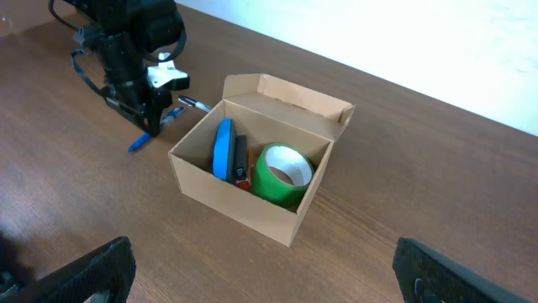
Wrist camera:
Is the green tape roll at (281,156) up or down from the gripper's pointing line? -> down
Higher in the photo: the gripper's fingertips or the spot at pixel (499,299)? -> the gripper's fingertips
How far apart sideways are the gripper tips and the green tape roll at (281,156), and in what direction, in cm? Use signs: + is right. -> 2.1
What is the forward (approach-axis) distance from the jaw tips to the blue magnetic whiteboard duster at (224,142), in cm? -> 30.8
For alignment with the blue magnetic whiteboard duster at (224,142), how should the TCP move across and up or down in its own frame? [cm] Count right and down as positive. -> (-6.5, 8.9)
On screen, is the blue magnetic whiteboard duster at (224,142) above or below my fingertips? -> above
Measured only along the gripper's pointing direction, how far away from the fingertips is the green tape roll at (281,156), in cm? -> 32.3
